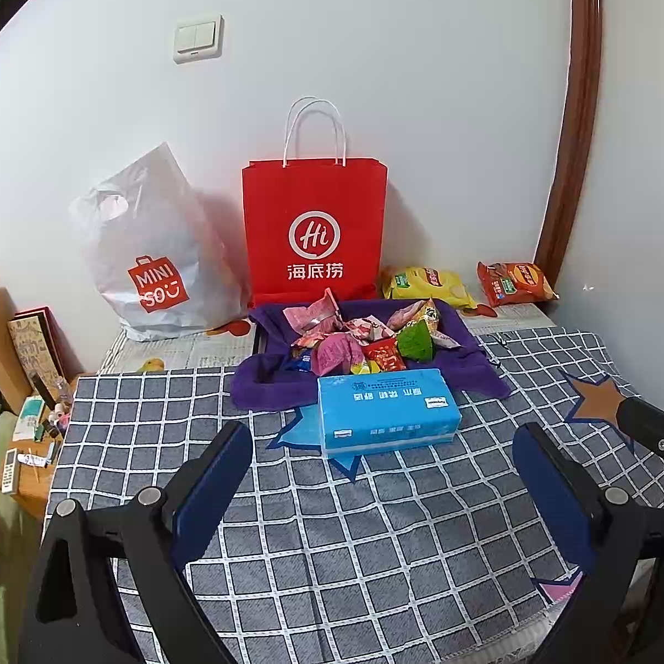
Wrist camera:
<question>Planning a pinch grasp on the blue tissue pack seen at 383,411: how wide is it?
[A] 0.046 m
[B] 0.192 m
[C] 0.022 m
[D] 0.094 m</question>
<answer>D</answer>
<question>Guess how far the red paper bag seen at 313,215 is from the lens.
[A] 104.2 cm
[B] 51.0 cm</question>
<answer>B</answer>
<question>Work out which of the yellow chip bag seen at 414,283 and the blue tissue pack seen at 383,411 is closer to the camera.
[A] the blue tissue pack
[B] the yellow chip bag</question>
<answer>A</answer>
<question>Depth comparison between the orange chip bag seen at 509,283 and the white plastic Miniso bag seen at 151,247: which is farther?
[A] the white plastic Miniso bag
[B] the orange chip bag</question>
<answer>B</answer>
